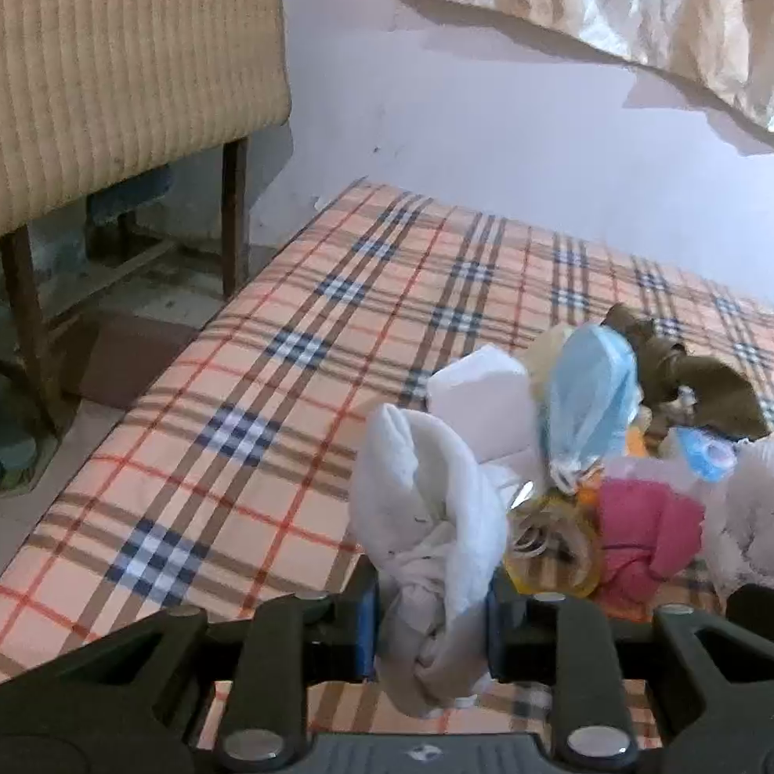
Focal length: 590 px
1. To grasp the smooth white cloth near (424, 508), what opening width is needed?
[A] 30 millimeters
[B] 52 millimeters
A
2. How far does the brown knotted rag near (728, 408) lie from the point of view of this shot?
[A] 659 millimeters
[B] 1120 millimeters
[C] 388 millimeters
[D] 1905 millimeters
C
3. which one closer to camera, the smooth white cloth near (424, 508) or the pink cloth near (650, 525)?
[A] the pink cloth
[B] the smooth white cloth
B
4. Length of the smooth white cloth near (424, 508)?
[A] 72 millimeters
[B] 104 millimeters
A
